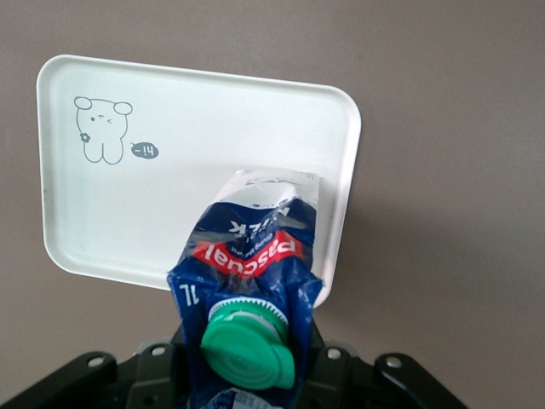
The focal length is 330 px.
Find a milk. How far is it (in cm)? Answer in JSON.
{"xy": [251, 247], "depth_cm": 12.6}
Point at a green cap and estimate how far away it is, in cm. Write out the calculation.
Pixel: (247, 346)
Opposite edges: (200, 345), (287, 345)
Span in pixels = 287 - 200 = 87 px
Real span ≈ 2.8 cm
Distance from the camera = focal length × real span / span in pixels = 330 × 2.8 / 87 = 10.6 cm
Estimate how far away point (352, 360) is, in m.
0.117
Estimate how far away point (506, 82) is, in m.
0.283
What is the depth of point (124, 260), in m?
0.360
